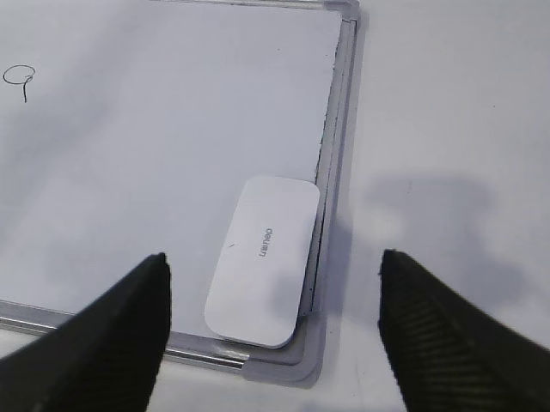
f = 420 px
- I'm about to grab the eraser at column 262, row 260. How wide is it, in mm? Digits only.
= 67
